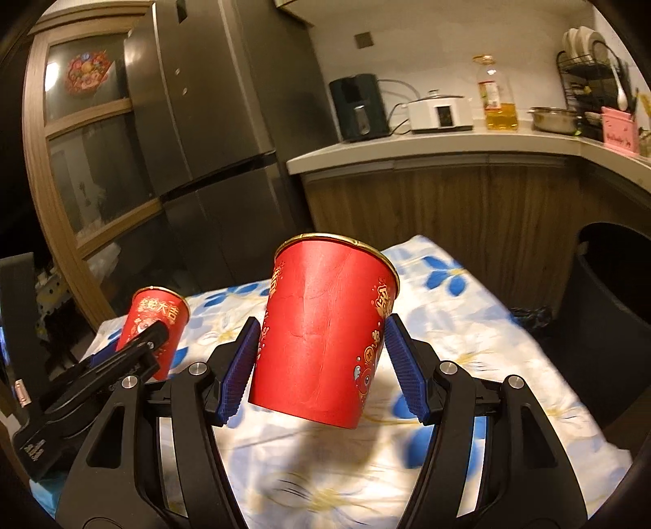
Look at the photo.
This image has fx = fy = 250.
Operator: is the point at (x=514, y=307) closer than 67in to the camera
A. Yes B. No
Robot: A
Operator: Which of the point at (x=186, y=196) or the point at (x=464, y=311) is the shorter distance from the camera?
A. the point at (x=186, y=196) B. the point at (x=464, y=311)
Robot: B
Operator: Give me the depth of the point at (x=473, y=135).
A. 10.9in B. 20.9in
Robot: B
Operator: How far back from the lens is the point at (x=516, y=335)?
A. 7.8in B. 4.2in C. 14.3in D. 2.3in
Robot: A
Operator: In this picture, how far from the camera is the point at (x=406, y=159)?
A. 26.1in B. 37.6in
Robot: A
Operator: Range to the point at (x=490, y=117)?
A. 13.3in B. 28.3in
Robot: B
